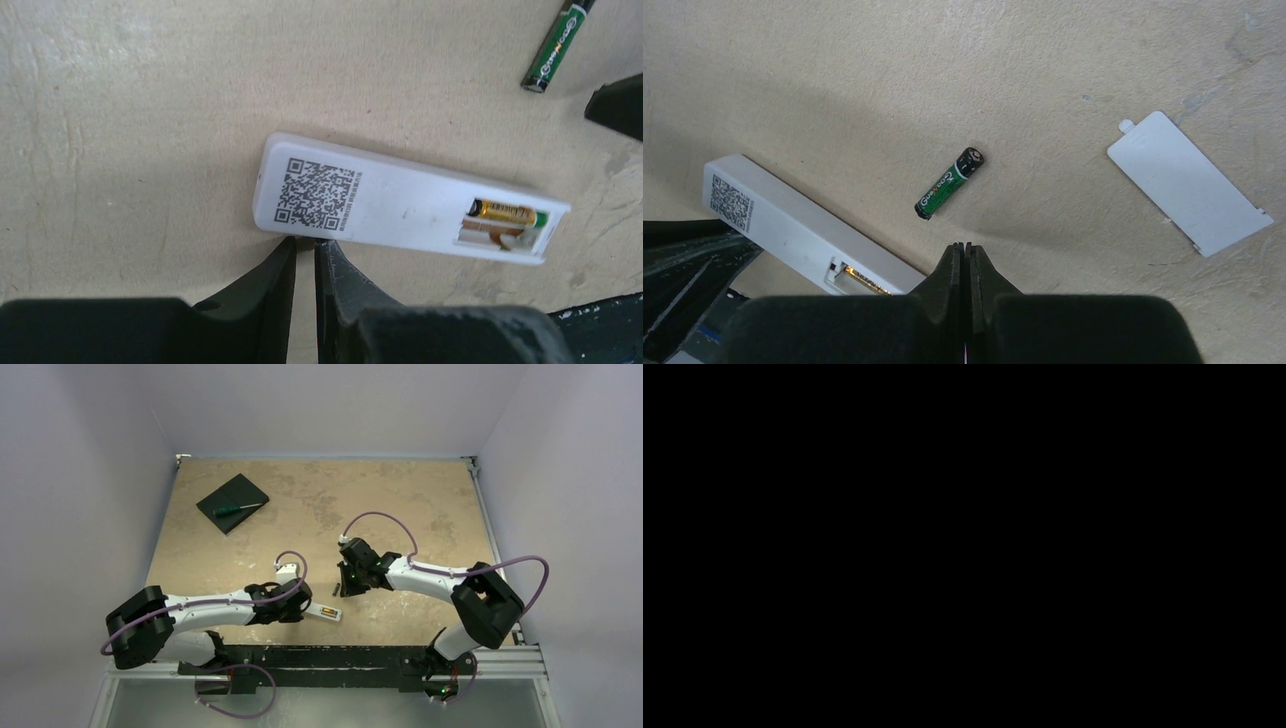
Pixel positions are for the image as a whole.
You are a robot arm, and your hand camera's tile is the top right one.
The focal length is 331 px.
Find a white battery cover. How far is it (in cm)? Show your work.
Position in the image: (1189, 182)
Edge pixels: (1121, 121), (1240, 240)
Apparent size = √((1240 - 1121)² + (240 - 121)²) = 168 px
Physical size ≈ 6.5 cm
Distance from the camera = focal length · physical size / apparent size = 331 · 6.5 / 168 = 12.8 cm
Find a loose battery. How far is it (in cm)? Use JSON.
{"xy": [950, 182], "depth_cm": 14.8}
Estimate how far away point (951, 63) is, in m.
0.136
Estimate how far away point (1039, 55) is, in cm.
12.5
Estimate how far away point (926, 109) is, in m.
0.147
